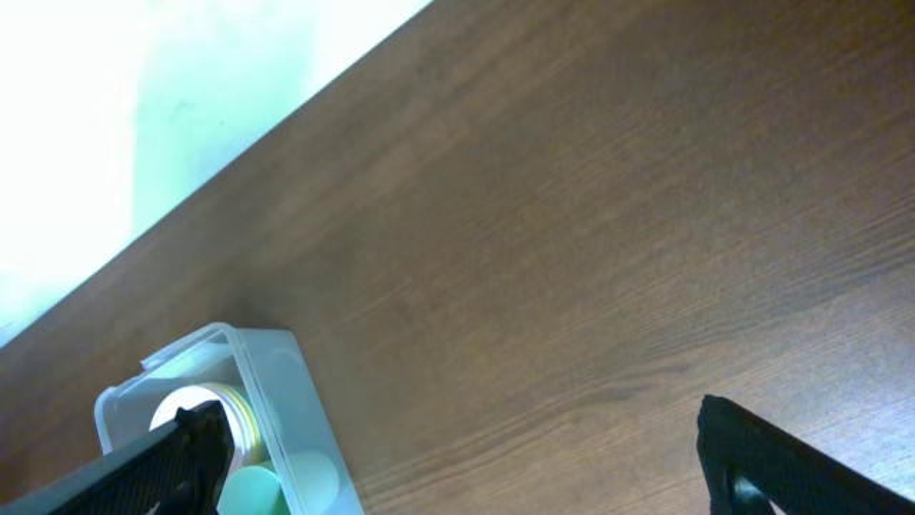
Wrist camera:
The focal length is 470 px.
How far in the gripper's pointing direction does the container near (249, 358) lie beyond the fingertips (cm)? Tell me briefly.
I'd say 25.4 centimeters.
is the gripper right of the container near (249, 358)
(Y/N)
Y.
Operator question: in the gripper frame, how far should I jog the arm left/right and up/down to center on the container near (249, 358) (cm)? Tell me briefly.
You'd move 17.8 centimeters to the left and 17.5 centimeters down.
